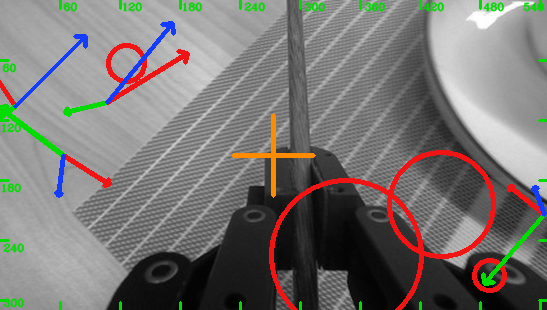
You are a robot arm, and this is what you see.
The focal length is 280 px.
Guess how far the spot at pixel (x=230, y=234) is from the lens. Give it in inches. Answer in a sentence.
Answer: The z-distance from the camera to the spot at pixel (x=230, y=234) is 2.5 inches.
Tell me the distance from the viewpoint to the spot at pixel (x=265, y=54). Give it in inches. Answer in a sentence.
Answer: The spot at pixel (x=265, y=54) sits 6.7 inches from the camera.
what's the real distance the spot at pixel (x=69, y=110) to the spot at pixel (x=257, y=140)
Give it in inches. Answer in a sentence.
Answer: The Euclidean distance from the spot at pixel (x=69, y=110) to the spot at pixel (x=257, y=140) measures 4.4 inches.
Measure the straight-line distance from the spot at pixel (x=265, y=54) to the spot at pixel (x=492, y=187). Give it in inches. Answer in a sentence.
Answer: The straight-line distance between the spot at pixel (x=265, y=54) and the spot at pixel (x=492, y=187) is 5.7 inches.
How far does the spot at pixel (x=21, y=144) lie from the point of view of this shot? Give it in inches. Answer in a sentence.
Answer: Measured from the camera, the spot at pixel (x=21, y=144) is 6.1 inches away.
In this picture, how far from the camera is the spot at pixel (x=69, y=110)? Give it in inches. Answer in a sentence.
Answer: The spot at pixel (x=69, y=110) lies at roughly 6.3 inches from the camera.
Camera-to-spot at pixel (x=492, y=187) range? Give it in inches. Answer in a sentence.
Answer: The z-distance from the camera to the spot at pixel (x=492, y=187) is 5.7 inches.
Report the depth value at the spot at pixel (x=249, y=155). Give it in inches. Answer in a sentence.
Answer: Relative to the camera, the spot at pixel (x=249, y=155) sits at a depth of 6.0 inches.
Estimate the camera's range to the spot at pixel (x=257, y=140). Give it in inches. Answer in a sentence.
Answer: Looking through the camera, the spot at pixel (x=257, y=140) is about 6.1 inches away.
